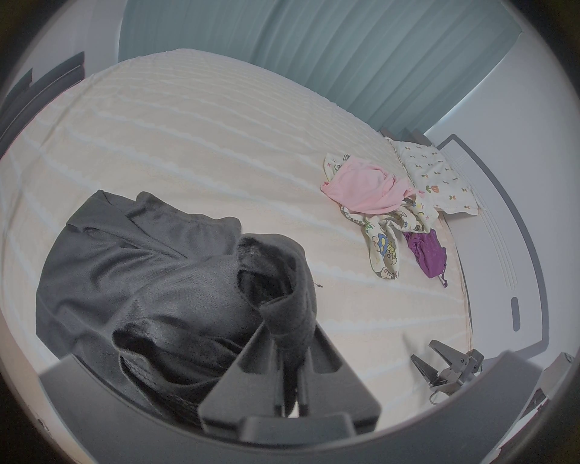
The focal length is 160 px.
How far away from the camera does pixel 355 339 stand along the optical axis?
0.627 feet

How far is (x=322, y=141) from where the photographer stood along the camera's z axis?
1.349 ft

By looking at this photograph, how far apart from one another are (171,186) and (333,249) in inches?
9.97

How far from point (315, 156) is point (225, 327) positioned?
0.369 metres

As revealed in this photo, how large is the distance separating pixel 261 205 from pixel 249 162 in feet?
0.301

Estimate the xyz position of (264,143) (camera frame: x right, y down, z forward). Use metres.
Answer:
(-0.051, -0.182, 0.295)

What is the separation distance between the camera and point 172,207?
157 mm

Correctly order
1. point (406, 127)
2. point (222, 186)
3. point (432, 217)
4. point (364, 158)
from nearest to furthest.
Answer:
point (222, 186), point (432, 217), point (364, 158), point (406, 127)

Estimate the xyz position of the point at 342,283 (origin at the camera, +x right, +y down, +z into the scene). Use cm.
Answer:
(8.1, 7.8, 22.5)

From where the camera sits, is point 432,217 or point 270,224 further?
point 432,217

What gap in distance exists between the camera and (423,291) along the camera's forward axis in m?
0.325

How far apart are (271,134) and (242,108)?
0.130 metres

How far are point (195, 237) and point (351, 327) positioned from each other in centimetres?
23.6

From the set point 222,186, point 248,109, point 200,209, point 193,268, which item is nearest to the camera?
point 193,268

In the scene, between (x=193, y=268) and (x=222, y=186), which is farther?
(x=222, y=186)

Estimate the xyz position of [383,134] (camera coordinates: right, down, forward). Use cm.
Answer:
(85.7, -88.1, 114.5)

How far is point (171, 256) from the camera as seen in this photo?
13.1 centimetres

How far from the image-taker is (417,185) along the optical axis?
65.7 cm

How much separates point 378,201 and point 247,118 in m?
0.345

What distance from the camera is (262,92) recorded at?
440 mm

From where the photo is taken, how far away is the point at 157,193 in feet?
0.534

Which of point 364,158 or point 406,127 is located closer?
point 364,158

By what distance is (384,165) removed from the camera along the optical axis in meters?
0.579
